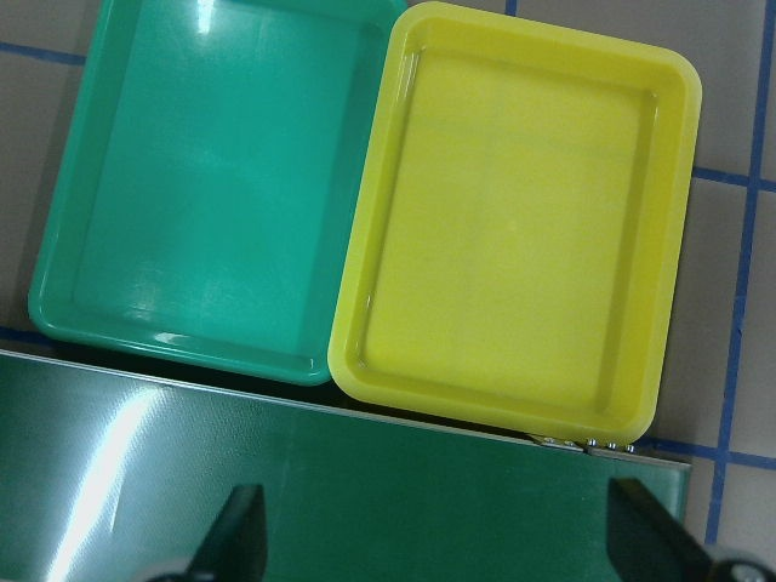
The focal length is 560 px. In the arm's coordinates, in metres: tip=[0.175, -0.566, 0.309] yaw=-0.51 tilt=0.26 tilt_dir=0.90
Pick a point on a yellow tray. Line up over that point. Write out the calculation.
Yellow tray: at (523, 243)
Going straight down, the gripper lands at: (396, 421)
Gap right in the picture ≈ 0.113 m
Gap up in the picture ≈ 0.140 m
Picture right, in the arm's axes = (cos(yaw), sin(yaw)) = (cos(-0.51), sin(-0.51)) = (0.873, -0.488)
Picture up, in the arm's axes = (-sin(yaw), cos(yaw)) = (0.488, 0.873)
Move = gap right · picture right + gap up · picture up = 0.113 · (0.873, -0.488) + 0.140 · (0.488, 0.873) = (0.167, 0.067) m
New position = tip + move = (0.175, -0.566) + (0.167, 0.067) = (0.342, -0.499) m
Length of the move = √(0.167² + 0.067²) = 0.180 m
Lined up before moving (within 0.02 m)? 0.180 ≥ 0.02, so no
